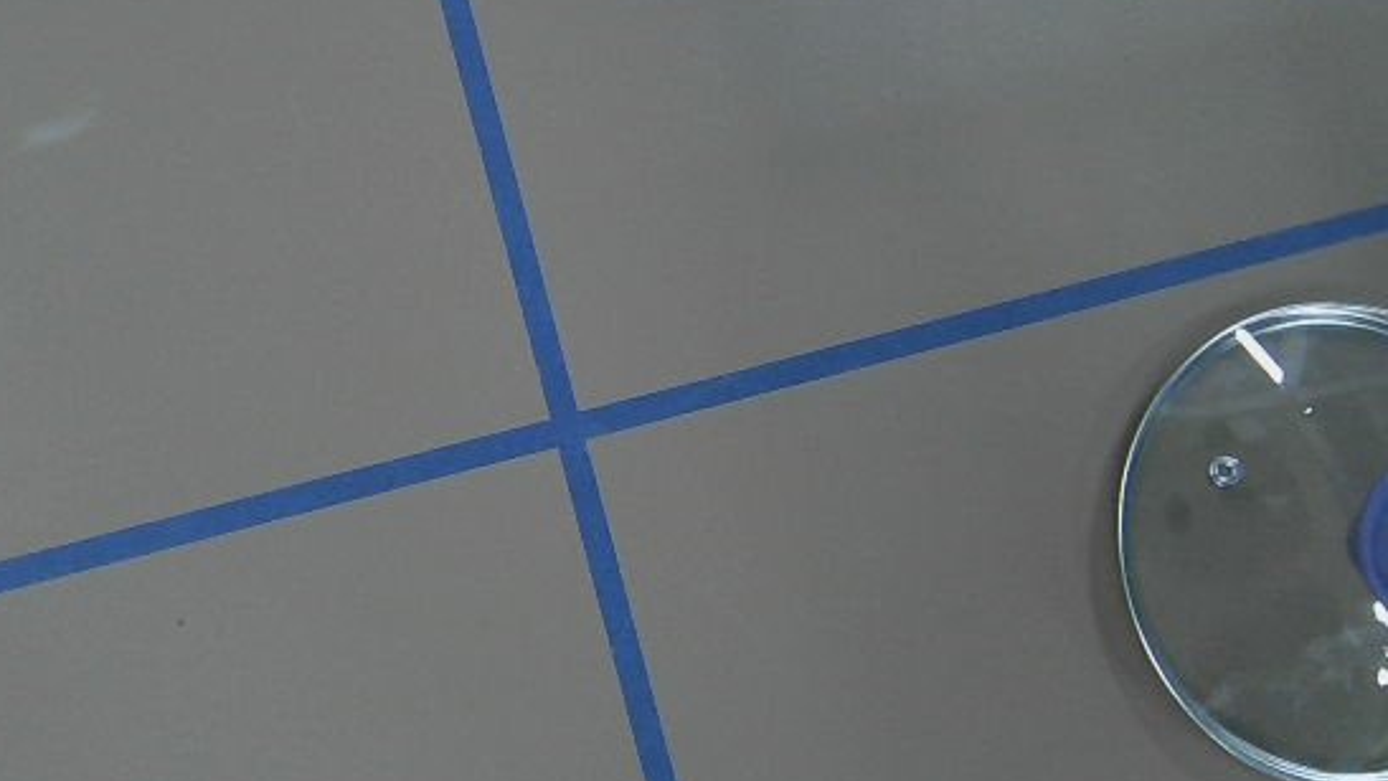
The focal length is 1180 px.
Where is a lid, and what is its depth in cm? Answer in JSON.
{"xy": [1254, 472], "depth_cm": 42.1}
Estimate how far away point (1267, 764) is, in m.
0.409
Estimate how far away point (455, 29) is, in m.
0.417
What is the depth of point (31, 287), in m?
0.395
